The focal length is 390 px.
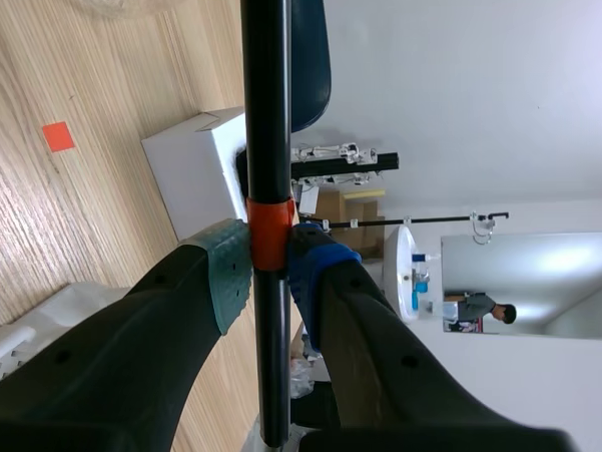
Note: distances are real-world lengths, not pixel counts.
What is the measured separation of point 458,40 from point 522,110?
504 mm

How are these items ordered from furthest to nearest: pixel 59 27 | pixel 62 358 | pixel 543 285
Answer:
pixel 543 285, pixel 59 27, pixel 62 358

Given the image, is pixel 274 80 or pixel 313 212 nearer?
pixel 274 80

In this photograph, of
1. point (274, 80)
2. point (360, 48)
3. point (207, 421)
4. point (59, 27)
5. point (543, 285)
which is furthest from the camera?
point (543, 285)

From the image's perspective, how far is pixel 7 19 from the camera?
9.88 inches

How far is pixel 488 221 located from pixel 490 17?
1.339m

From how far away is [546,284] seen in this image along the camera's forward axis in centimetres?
227.6

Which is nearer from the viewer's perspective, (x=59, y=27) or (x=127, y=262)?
(x=59, y=27)

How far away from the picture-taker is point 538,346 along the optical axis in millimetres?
2148

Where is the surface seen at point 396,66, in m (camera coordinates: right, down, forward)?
(0.373, -0.625, 1.523)

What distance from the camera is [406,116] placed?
5.807 feet

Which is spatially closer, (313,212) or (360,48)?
(360,48)

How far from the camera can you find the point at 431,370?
0.207ft

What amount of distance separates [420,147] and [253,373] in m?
1.699

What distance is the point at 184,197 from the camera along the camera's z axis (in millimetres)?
369

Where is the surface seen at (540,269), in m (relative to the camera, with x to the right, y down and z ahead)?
(1.427, 0.257, 2.298)

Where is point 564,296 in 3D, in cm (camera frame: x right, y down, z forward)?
(153.1, 40.7, 223.3)

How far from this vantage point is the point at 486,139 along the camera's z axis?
1864mm

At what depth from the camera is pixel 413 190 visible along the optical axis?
239.6cm

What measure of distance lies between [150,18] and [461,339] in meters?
2.347

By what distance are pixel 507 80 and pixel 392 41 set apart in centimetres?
49.8

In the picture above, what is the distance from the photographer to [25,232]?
0.258m

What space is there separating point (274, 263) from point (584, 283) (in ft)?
8.766
